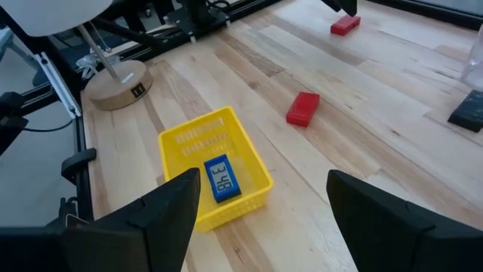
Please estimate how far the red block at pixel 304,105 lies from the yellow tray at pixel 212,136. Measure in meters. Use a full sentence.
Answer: The distance from the red block at pixel 304,105 to the yellow tray at pixel 212,136 is 0.154 m.
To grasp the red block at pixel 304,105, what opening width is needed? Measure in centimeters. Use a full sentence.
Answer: The span of the red block at pixel 304,105 from edge to edge is 3.7 cm.
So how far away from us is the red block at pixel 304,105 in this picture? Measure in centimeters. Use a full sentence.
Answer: Looking through the camera, the red block at pixel 304,105 is about 39.1 cm away.
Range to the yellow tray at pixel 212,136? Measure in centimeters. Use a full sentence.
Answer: The yellow tray at pixel 212,136 lies at roughly 37.3 cm from the camera.
